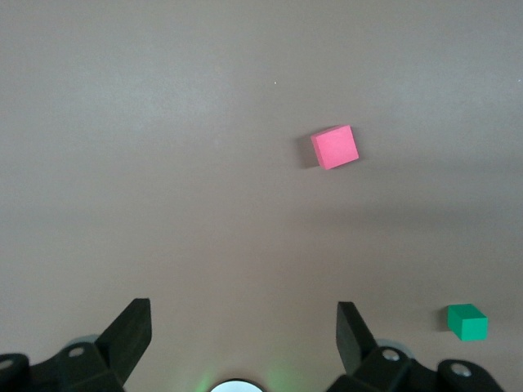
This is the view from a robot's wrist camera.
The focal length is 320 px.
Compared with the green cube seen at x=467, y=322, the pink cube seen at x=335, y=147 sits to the left in the photo.
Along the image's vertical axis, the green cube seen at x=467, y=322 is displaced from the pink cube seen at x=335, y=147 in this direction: down.
